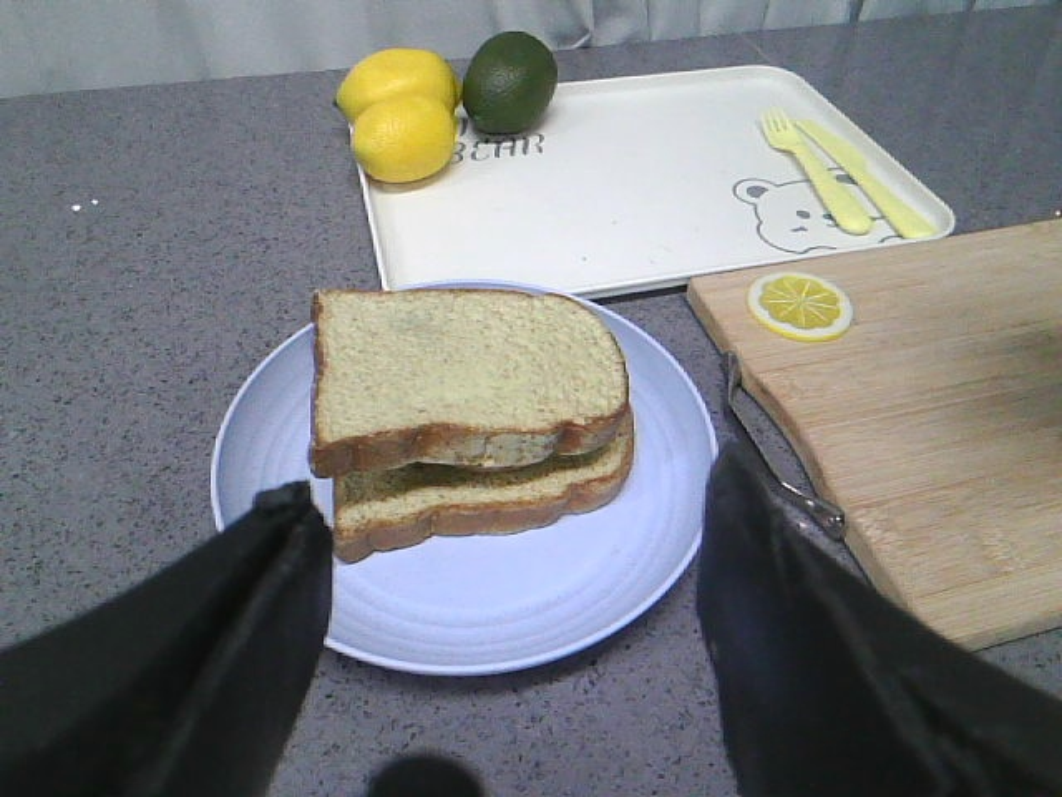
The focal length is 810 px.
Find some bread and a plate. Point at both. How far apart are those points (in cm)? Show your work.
Bread: pixel (470, 377), depth ≈ 35.5 cm
Plate: pixel (485, 605), depth ≈ 33.8 cm
Difference in the image plane ≈ 9.4 cm
Depth difference = 35.5 - 33.8 = 1.7 cm
Straight-line distance = √(difference in the image plane² + depth difference²) = √(9.4² + 1.7²) = 9.6 cm
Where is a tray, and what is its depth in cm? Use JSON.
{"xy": [647, 183], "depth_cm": 58.5}
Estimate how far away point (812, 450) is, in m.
0.38
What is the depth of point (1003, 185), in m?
0.60
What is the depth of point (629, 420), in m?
0.39
